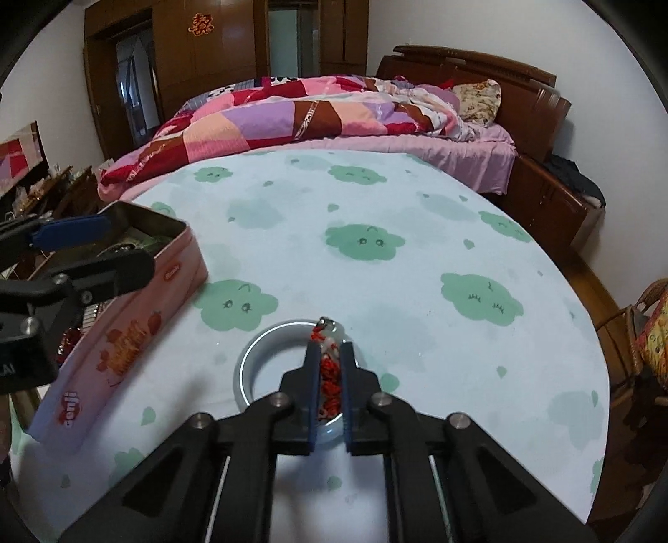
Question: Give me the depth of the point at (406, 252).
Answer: Depth: 19.7 centimeters.

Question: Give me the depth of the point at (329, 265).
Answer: Depth: 19.1 centimeters.

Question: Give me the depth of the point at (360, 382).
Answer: Depth: 9.1 centimeters.

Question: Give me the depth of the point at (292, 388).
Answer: Depth: 8.8 centimeters.

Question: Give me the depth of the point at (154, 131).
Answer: Depth: 307.2 centimeters.

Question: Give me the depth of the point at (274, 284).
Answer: Depth: 18.0 centimeters.

